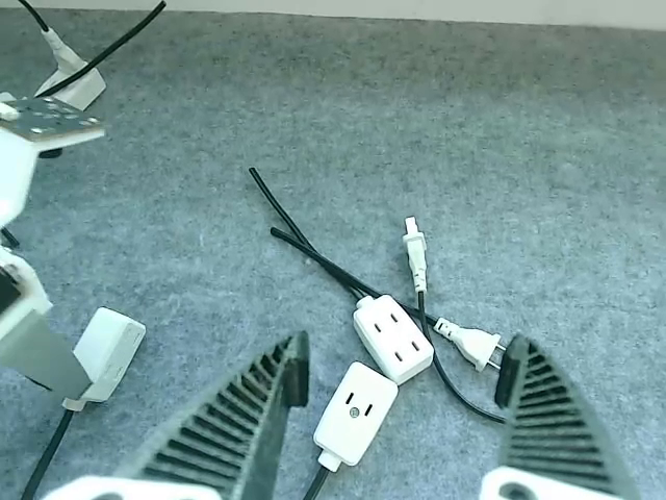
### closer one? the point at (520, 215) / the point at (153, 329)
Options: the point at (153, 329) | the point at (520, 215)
the point at (153, 329)

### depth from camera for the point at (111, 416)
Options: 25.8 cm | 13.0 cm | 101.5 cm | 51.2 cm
25.8 cm

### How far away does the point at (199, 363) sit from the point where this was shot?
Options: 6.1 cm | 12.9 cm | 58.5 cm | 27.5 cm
27.5 cm

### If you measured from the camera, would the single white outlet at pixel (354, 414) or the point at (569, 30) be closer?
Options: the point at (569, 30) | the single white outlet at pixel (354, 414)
the single white outlet at pixel (354, 414)

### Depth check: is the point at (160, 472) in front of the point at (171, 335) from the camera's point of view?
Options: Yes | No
Yes

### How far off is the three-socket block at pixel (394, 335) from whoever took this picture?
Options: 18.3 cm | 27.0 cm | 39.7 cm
27.0 cm

